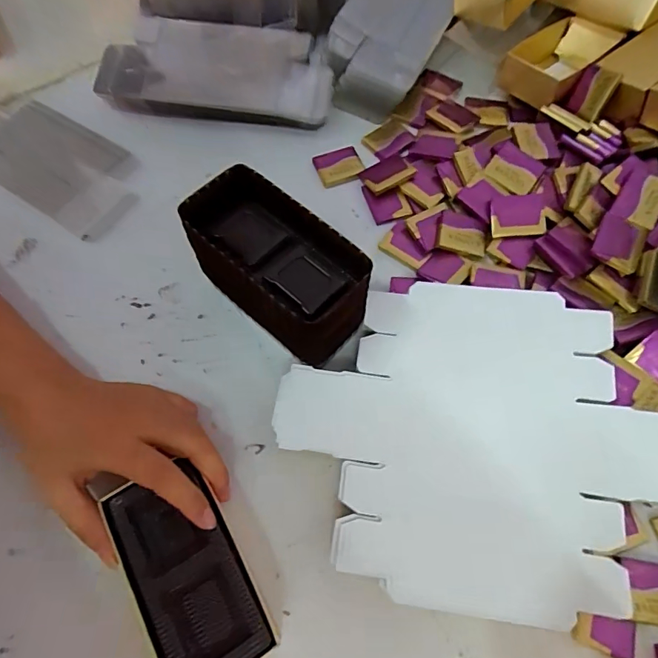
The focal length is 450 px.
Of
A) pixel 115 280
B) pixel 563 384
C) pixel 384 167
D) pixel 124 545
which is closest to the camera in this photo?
pixel 124 545

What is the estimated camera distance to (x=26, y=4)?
0.52m

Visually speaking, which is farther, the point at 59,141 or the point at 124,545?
the point at 59,141

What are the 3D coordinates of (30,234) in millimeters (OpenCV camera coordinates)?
(-245, -78, 371)

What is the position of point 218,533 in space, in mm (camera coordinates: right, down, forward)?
(-62, 114, 255)

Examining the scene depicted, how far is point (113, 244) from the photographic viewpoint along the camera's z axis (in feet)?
1.21

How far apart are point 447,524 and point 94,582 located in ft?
0.69

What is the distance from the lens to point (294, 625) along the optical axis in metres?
0.27

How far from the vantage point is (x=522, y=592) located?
249 mm

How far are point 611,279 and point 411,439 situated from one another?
189mm

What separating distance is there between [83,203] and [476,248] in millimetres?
328

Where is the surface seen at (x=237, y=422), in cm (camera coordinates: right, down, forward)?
(-6.3, 6.4, 31.3)

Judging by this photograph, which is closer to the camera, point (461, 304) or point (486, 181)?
point (461, 304)

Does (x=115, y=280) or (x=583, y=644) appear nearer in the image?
(x=583, y=644)

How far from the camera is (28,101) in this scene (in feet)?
1.40

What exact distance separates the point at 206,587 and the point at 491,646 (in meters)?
0.17

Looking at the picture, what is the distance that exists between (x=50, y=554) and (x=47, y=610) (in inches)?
1.16

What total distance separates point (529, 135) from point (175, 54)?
0.33m

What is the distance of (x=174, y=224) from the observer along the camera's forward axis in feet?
1.21

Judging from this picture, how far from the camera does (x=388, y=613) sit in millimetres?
267

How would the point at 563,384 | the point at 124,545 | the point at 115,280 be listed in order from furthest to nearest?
the point at 115,280, the point at 563,384, the point at 124,545

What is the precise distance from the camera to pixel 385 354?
306 millimetres

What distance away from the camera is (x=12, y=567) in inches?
10.86
